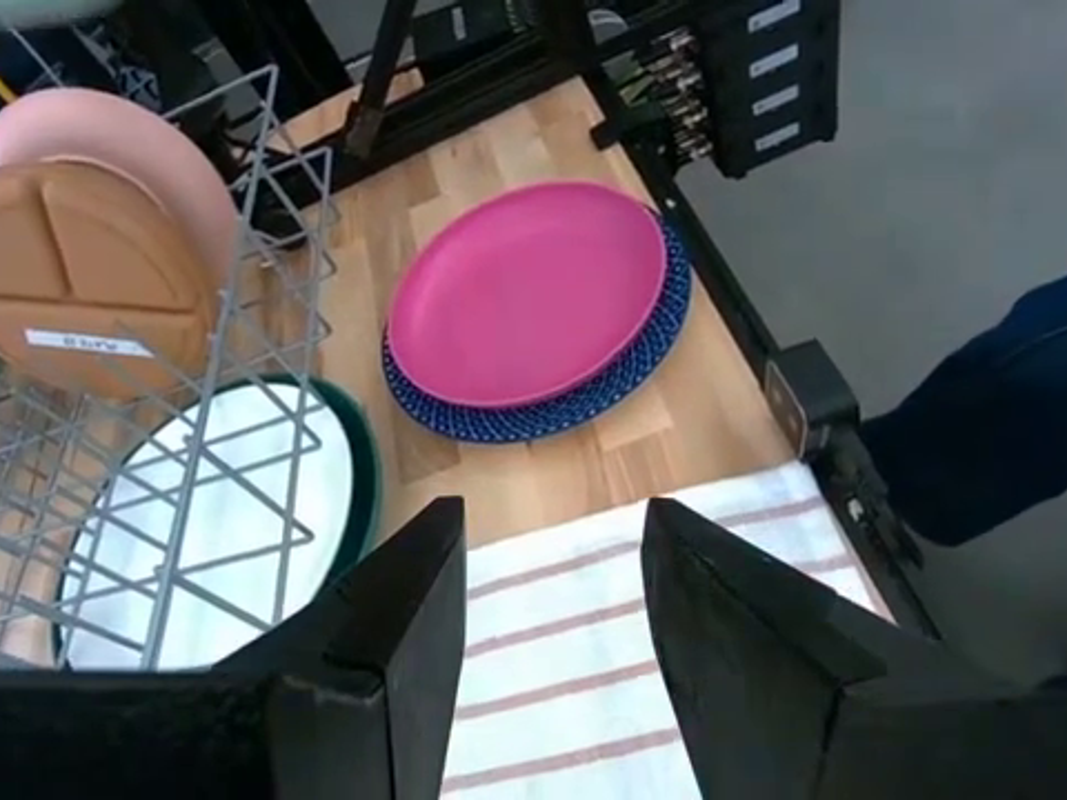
Turning the photo upside down by spinning it 180 degrees, on which side would the tan plate at (83, 290) appear, left or right?
Answer:
right
To centre the tan plate at (83, 290) in a zoomed-in view, which direction should the image itself be dragged, right or left?
Answer:
right
